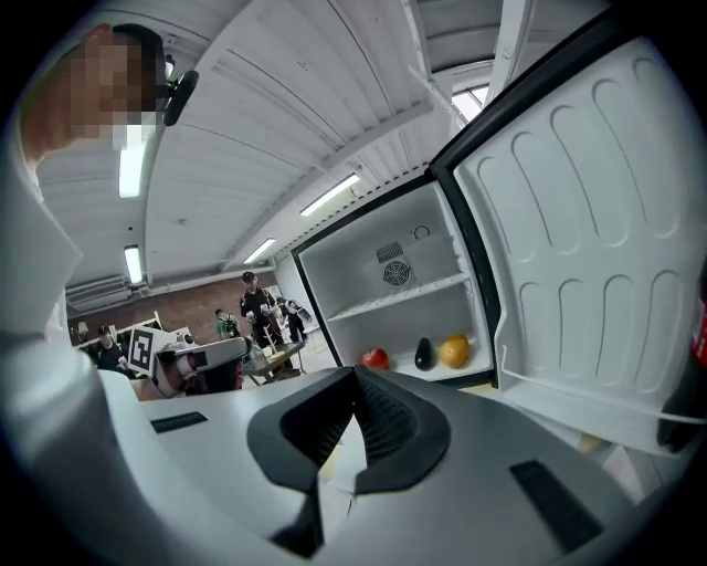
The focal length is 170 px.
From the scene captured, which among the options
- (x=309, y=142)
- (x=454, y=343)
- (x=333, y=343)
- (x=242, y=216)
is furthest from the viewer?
(x=242, y=216)

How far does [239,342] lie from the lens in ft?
0.626

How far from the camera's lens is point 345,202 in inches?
141.64

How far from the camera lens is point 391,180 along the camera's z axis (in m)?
3.409

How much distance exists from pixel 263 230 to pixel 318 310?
3.280 meters

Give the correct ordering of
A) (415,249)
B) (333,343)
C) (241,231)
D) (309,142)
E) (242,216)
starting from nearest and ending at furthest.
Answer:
(333,343) → (415,249) → (309,142) → (242,216) → (241,231)

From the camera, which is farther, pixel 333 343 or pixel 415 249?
pixel 415 249

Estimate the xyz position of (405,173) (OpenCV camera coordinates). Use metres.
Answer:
(1.133, -2.434, 3.241)

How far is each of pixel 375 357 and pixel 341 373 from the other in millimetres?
370

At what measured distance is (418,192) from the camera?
303mm

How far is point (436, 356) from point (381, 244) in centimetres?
37.8

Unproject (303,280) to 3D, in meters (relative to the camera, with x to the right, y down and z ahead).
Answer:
(-0.141, -0.007, 0.446)

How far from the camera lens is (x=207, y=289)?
135.56 inches

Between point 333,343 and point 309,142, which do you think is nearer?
point 333,343

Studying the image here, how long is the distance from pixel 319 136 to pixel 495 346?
8.081 ft

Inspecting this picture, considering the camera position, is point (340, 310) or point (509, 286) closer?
point (509, 286)

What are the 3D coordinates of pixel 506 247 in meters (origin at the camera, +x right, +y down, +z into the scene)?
(0.216, -0.051, 0.188)

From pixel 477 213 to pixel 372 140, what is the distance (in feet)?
7.793

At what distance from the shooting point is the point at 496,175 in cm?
15.6

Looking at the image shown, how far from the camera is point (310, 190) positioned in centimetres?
248.3

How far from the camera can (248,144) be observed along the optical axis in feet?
4.306

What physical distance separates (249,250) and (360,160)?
121.00 inches

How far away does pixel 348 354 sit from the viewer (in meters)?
0.463
